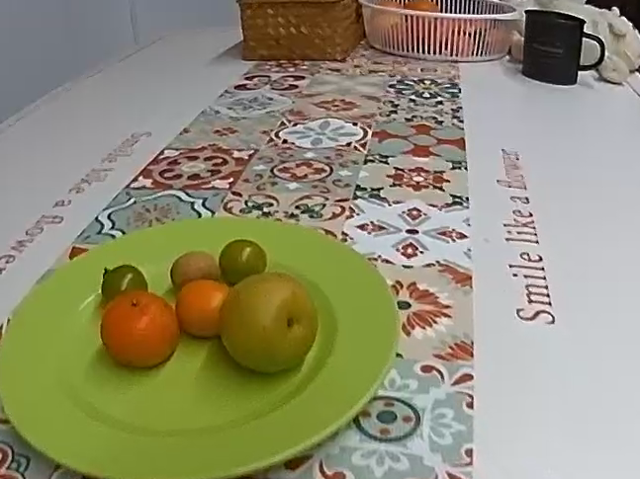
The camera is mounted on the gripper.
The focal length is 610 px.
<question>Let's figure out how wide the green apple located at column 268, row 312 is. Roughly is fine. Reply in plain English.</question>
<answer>My estimate is 5 centimeters.</answer>
